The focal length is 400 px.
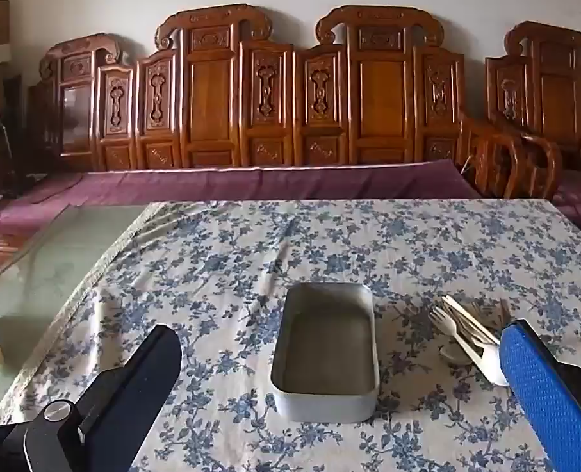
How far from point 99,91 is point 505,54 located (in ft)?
6.07

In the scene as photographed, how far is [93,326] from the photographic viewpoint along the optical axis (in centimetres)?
57.4

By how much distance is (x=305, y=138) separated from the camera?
155.8 centimetres

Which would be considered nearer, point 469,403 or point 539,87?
point 469,403

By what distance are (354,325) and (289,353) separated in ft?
0.36

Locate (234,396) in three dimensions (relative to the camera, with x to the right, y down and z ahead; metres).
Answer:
(-0.074, 0.202, 0.465)

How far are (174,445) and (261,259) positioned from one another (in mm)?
411

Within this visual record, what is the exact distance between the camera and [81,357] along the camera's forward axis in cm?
51.9

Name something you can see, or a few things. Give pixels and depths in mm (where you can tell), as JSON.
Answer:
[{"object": "tablecloth", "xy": [373, 248], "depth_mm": 759}, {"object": "carved wooden sofa", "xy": [277, 100], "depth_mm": 1532}, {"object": "grey rectangular metal tray", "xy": [327, 411], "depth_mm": 405}, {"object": "glass-topped table", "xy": [40, 273]}]

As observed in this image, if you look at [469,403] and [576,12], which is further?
[576,12]

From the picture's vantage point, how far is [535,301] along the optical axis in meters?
0.56

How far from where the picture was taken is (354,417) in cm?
40.8

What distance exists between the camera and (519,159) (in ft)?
3.10

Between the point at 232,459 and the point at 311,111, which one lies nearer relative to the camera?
the point at 232,459

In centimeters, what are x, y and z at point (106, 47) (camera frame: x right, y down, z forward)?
(-88.7, -85.2, 154.0)

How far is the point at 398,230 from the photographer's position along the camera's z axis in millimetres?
812

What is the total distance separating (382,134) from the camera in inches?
59.69

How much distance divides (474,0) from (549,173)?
0.90 m
